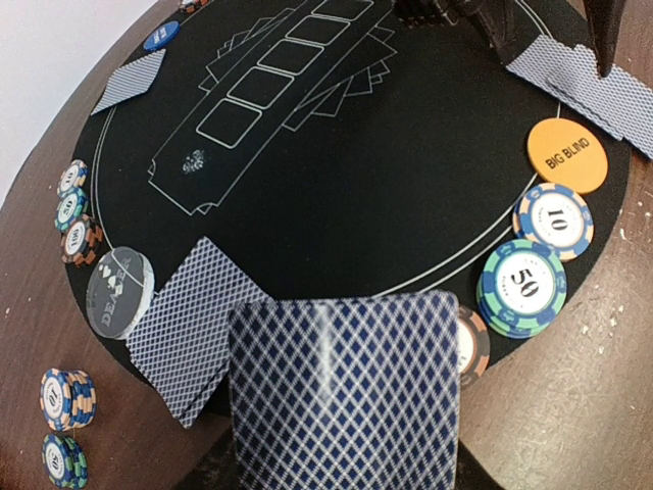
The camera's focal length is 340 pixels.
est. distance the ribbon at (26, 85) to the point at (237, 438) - ribbon not visible
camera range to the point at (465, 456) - 6.7 centimeters
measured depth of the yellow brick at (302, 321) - not found
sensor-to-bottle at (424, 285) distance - no bottle in this image
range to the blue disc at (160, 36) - 29.8 centimeters
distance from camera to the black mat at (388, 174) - 17.5 centimeters
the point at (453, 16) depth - 9.7 centimeters
